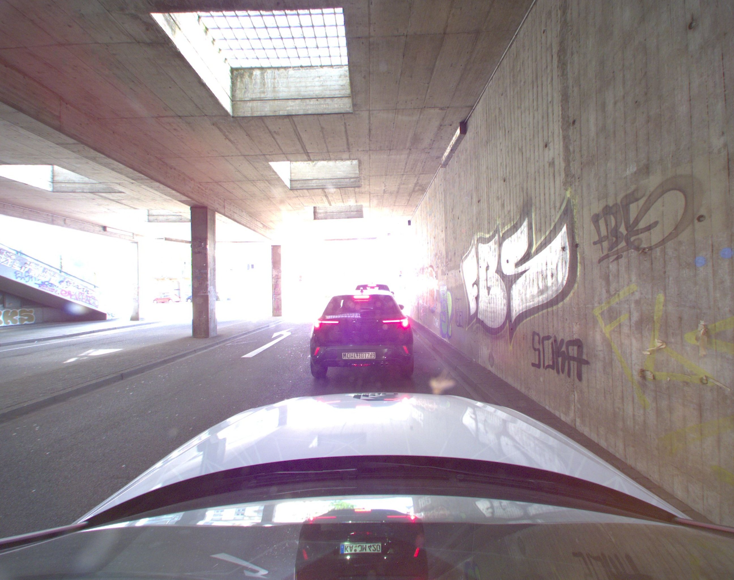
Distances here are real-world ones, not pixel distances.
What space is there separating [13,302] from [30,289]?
1545mm

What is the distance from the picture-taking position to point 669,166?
1.88 m

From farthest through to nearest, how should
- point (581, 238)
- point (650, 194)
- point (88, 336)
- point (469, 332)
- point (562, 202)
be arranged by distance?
point (88, 336) → point (469, 332) → point (562, 202) → point (581, 238) → point (650, 194)

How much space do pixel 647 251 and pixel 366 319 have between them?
326cm

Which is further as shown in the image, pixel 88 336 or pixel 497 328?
pixel 88 336

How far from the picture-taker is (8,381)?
452 centimetres

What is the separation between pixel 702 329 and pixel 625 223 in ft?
3.01

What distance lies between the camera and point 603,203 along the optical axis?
2.41 meters

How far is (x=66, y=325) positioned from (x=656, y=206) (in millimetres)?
20484

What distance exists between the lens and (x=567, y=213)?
9.28 ft

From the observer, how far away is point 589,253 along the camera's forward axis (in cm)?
258

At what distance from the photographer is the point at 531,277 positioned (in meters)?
3.49

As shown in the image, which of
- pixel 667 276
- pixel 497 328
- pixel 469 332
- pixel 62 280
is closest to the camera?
pixel 667 276

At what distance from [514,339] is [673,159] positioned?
2.61m

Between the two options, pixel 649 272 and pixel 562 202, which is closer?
pixel 649 272

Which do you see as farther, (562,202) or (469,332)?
(469,332)

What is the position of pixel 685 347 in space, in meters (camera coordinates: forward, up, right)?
(1.79, -0.38, 2.04)

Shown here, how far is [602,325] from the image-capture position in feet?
8.00

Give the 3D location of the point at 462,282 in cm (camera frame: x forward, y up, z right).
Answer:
(621, 12, 204)

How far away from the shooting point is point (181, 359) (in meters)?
6.18

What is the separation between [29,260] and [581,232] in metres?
19.5

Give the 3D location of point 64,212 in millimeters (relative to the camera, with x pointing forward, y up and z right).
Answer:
(11175, 3031, -12493)

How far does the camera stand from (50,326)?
42.1 feet
